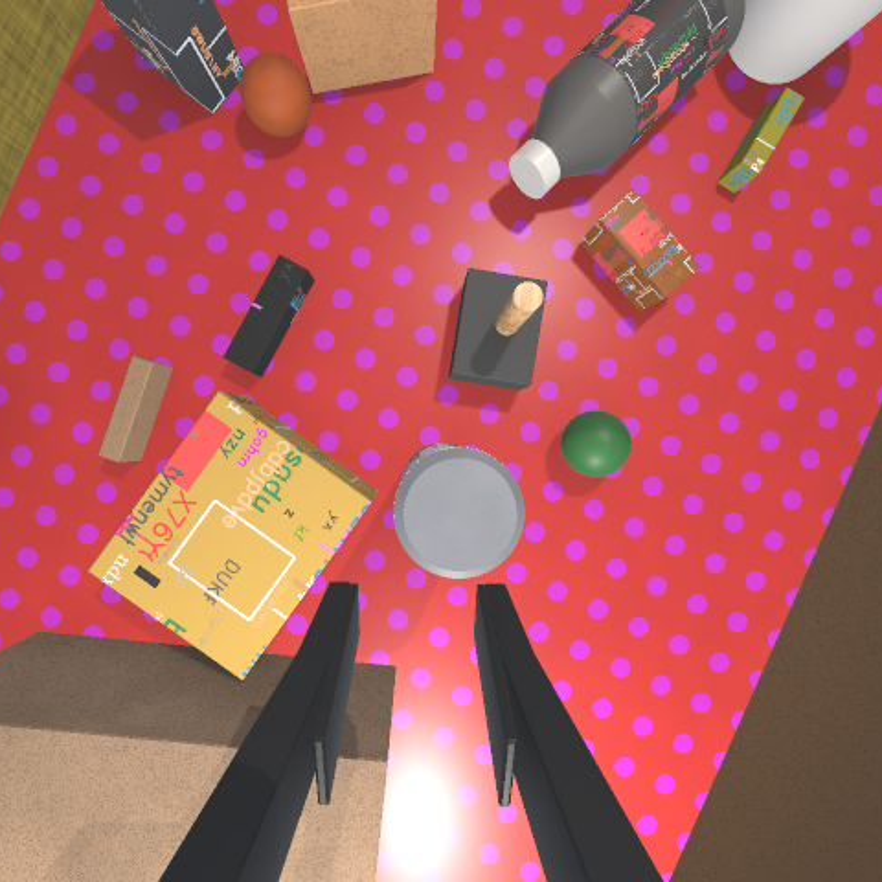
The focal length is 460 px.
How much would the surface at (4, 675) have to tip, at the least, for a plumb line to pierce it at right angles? 90 deg
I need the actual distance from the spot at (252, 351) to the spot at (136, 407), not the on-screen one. 79 mm
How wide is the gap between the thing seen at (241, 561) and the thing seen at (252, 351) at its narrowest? 17 mm
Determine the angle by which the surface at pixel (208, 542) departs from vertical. 90 deg
